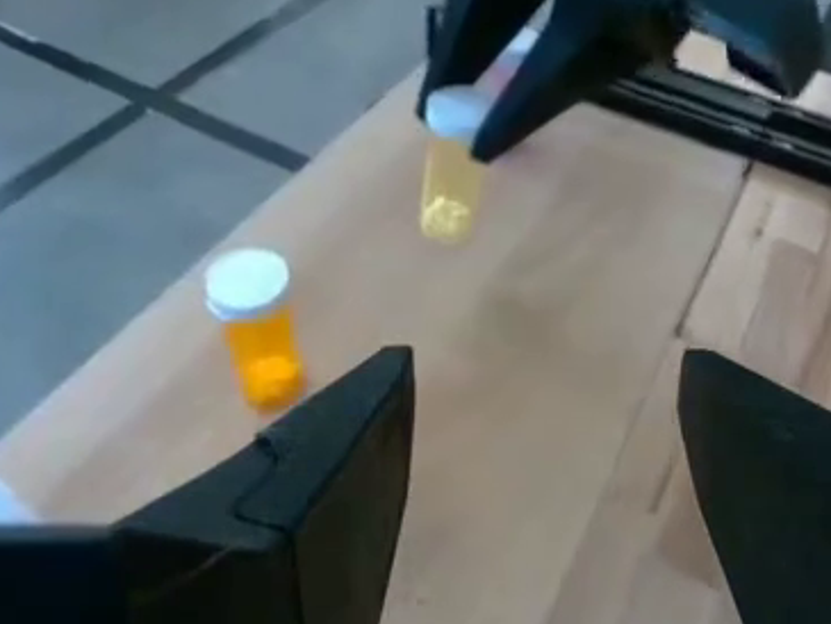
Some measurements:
What's the approach distance from the fingertips to the yellow bottle at column 249, row 276? A rough figure will do. Reply in plain English.
The along-axis distance from the fingertips to the yellow bottle at column 249, row 276 works out to 5 inches.

How far do I shift left or right to line up with the yellow bottle at column 249, row 276? A rough figure will do. Reply in plain English.
To line the gripper up with the yellow bottle at column 249, row 276, it needs to move 4 inches left.

